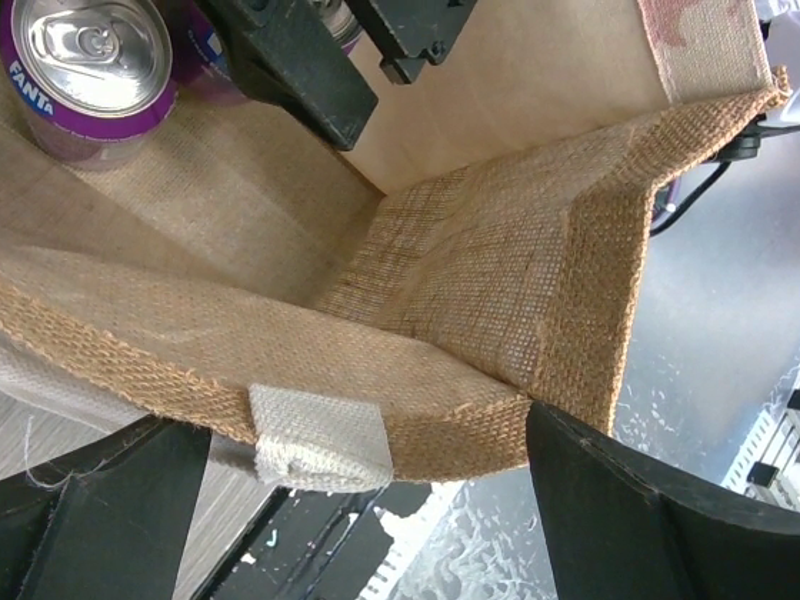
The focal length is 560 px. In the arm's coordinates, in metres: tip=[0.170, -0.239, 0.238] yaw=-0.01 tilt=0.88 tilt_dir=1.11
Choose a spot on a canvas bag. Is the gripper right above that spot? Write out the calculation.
Canvas bag: at (212, 315)
Spot straight below the gripper: (367, 409)
Gap right in the image ≈ -0.030 m
Gap up in the image ≈ 0.023 m
Image right, in the arm's axes = (cos(yaw), sin(yaw)) = (cos(-0.01), sin(-0.01)) = (1.000, -0.010)
Image up, in the arm's axes = (-sin(yaw), cos(yaw)) = (0.010, 1.000)
Move = gap right × image right + gap up × image up = -0.030 × (1.000, -0.010) + 0.023 × (0.010, 1.000) = (-0.030, 0.023) m
Target = tip + move = (0.170, -0.239) + (-0.030, 0.023) = (0.140, -0.216) m
Distance to move = √((-0.030)² + 0.023²) = 0.038 m
Lined up (within 0.02 m)? 0.038 ≥ 0.02, so no
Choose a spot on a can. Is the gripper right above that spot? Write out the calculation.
Can: at (87, 63)
Spot straight below the gripper: (367, 409)
Gap right in the image ≈ -0.061 m
Gap up in the image ≈ 0.113 m
Image right, in the arm's axes = (cos(yaw), sin(yaw)) = (cos(-0.01), sin(-0.01)) = (1.000, -0.010)
Image up, in the arm's axes = (-sin(yaw), cos(yaw)) = (0.010, 1.000)
Move = gap right × image right + gap up × image up = -0.061 × (1.000, -0.010) + 0.113 × (0.010, 1.000) = (-0.060, 0.114) m
Target = tip + move = (0.170, -0.239) + (-0.060, 0.114) = (0.110, -0.125) m
Distance to move = √((-0.060)² + 0.114²) = 0.129 m
Lined up (within 0.02 m)? 0.129 ≥ 0.02, so no
